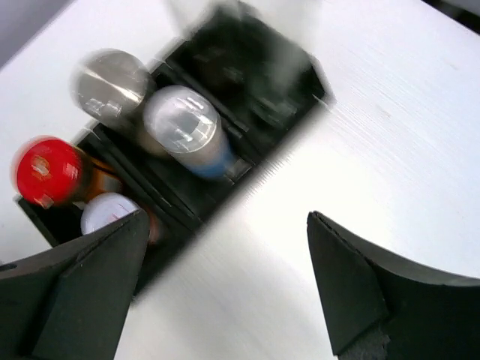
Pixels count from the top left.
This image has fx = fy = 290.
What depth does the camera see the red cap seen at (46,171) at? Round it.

It's about 27 centimetres away.

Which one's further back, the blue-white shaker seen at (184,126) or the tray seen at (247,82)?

the tray

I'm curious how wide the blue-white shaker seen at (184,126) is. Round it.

I'd say 5 centimetres.

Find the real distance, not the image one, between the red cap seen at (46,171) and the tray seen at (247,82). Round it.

Around 23 centimetres.

